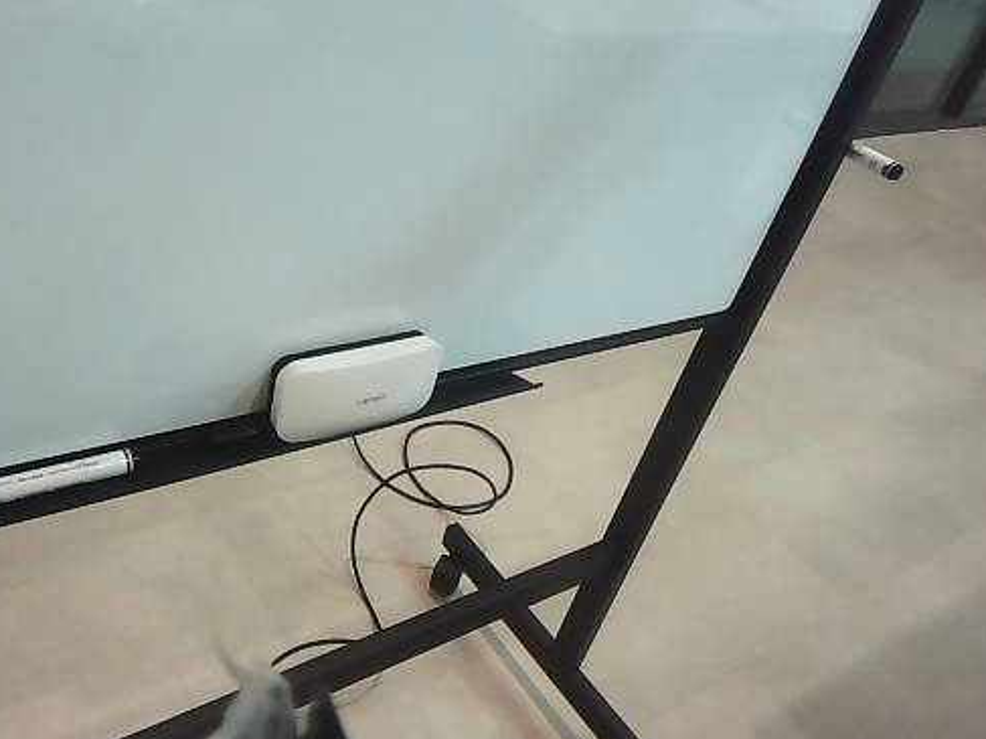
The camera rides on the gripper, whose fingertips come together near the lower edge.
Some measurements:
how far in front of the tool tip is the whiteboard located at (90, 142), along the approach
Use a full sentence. The gripper's remaining advance to be level with the whiteboard located at (90, 142) is 38 centimeters.
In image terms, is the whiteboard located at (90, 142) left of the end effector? Yes.
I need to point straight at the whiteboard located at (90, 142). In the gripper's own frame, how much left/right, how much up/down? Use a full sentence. The in-plane displacement from the gripper axis to the whiteboard located at (90, 142) amounts to 14 centimeters left and 5 centimeters down.
